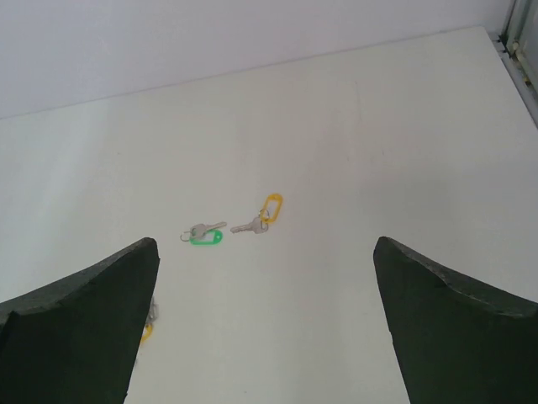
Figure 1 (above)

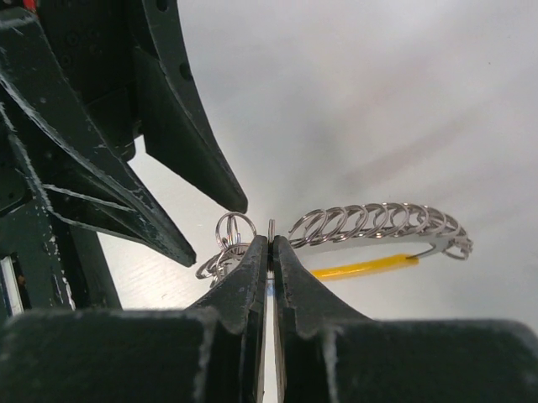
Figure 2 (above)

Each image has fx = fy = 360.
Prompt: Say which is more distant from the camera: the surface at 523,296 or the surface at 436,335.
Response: The surface at 523,296

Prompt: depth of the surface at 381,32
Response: 0.364 metres

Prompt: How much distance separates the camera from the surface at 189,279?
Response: 0.323 metres

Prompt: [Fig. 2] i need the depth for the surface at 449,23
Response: 0.355 metres

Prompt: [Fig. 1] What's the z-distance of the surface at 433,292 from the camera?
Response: 0.096 metres

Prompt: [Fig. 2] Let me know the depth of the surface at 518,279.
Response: 0.278 metres

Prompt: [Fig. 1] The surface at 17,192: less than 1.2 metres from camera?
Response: Yes

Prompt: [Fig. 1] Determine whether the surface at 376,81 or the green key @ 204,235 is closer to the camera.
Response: The green key @ 204,235

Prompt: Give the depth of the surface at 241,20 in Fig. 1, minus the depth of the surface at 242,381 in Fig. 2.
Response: 0.567 metres

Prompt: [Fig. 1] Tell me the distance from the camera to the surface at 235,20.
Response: 0.623 metres

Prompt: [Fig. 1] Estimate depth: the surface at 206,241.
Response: 0.498 metres

